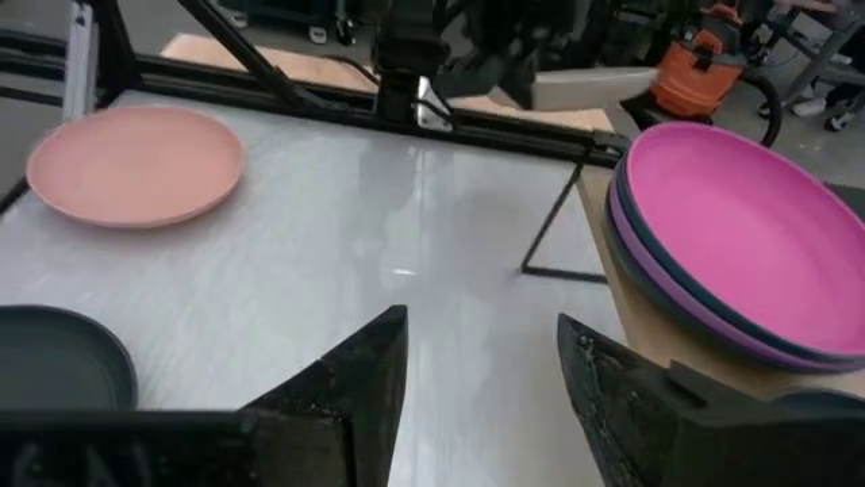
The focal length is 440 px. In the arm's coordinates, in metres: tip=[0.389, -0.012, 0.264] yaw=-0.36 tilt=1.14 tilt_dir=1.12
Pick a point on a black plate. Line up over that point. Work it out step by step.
Black plate: at (68, 371)
Going straight down, the gripper lands: below the image
Offset right in the image ≈ -0.241 m
Offset up in the image ≈ 0.094 m
Image right, in the arm's axes = (cos(yaw), sin(yaw)) = (cos(-0.36), sin(-0.36)) = (0.936, -0.352)
Image up, in the arm's axes = (-sin(yaw), cos(yaw)) = (0.352, 0.936)
Move = offset right × image right + offset up × image up = -0.241 × (0.936, -0.352) + 0.094 × (0.352, 0.936) = (-0.192, 0.173) m
New position = tip + move = (0.389, -0.012) + (-0.192, 0.173) = (0.197, 0.161) m
Length of the move = √((-0.192)² + 0.173²) = 0.258 m
Lined up before the move (within 0.02 m)? 0.258 ≥ 0.02, so no
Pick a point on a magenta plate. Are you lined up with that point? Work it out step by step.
Magenta plate: at (761, 236)
Going straight down, the gripper lands: below the image
Offset right in the image ≈ 0.259 m
Offset up in the image ≈ 0.171 m
Image right, in the arm's axes = (cos(yaw), sin(yaw)) = (cos(-0.36), sin(-0.36)) = (0.936, -0.352)
Image up, in the arm's axes = (-sin(yaw), cos(yaw)) = (0.352, 0.936)
Move = offset right × image right + offset up × image up = 0.259 × (0.936, -0.352) + 0.171 × (0.352, 0.936) = (0.303, 0.069) m
New position = tip + move = (0.389, -0.012) + (0.303, 0.069) = (0.692, 0.057) m
Length of the move = √(0.303² + 0.069²) = 0.311 m
Lined up (within 0.02 m)? 0.311 ≥ 0.02, so no
